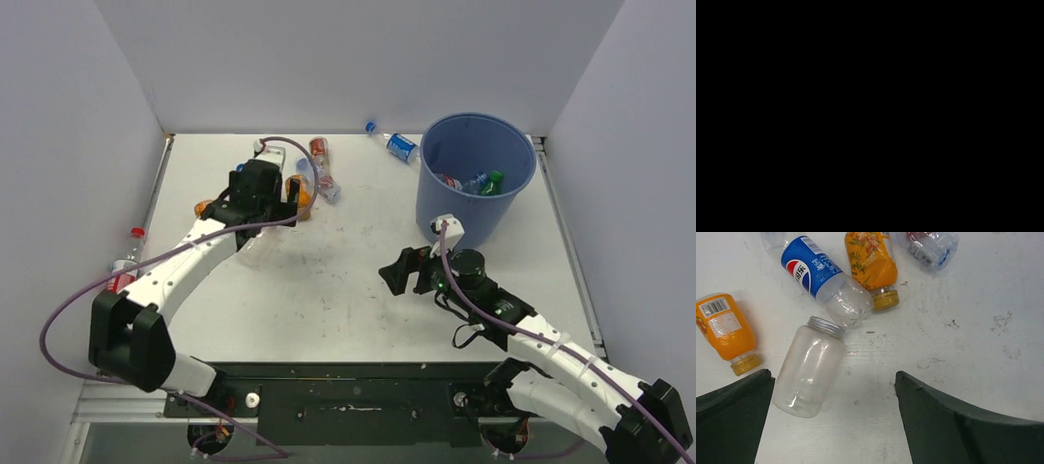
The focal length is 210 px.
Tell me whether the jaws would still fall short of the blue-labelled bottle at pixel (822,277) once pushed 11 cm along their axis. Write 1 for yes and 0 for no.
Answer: 1
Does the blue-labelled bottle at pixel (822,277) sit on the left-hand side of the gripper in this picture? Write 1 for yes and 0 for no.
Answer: 1
